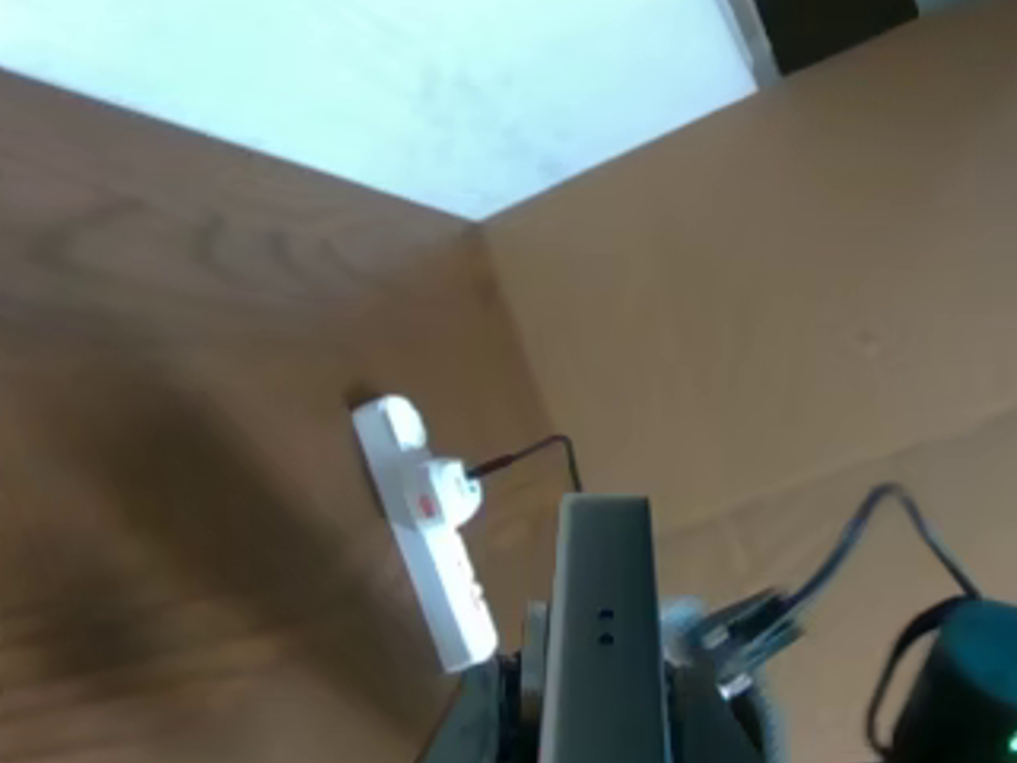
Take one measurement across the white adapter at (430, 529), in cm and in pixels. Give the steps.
Real span ≈ 5.7 cm
Endpoints: (399, 542), (470, 515)
Span in pixels = √((470 − 399)² + (542 − 515)²) = 76 px
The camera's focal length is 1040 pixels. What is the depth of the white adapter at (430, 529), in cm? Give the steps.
Depth = focal length × real span ÷ span in pixels = 1040 × 5.7 ÷ 76 = 78.0 cm
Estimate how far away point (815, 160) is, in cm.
110.9
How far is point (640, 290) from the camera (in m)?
1.17
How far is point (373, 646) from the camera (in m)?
0.68
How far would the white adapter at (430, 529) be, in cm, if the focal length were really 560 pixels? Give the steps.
Depth = focal length × real span ÷ span in pixels = 560 × 5.7 ÷ 76 = 42.0 cm
